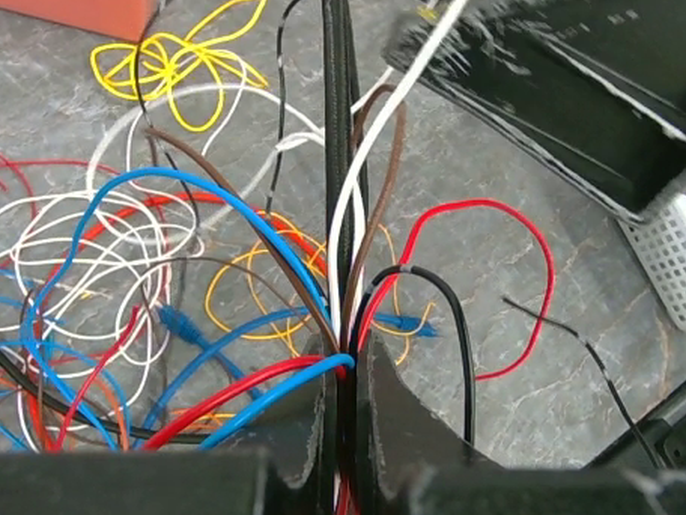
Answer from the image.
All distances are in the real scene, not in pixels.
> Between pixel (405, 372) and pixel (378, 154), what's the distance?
The distance separating pixel (405, 372) and pixel (378, 154) is roughly 189 millimetres.
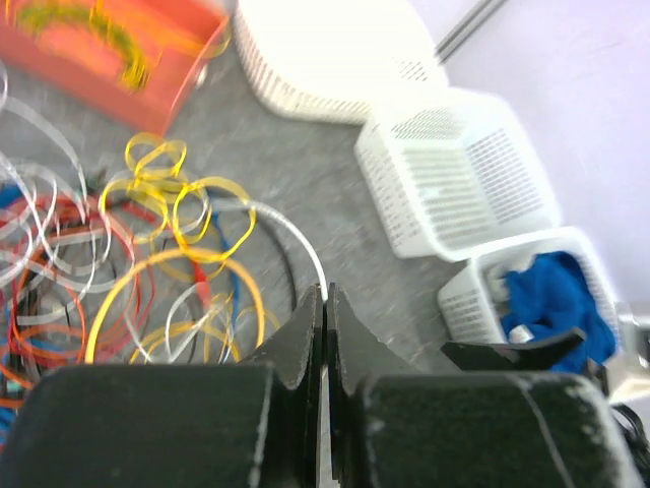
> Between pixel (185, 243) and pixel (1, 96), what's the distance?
The distance separating pixel (185, 243) and pixel (1, 96) is roughly 225 millimetres.
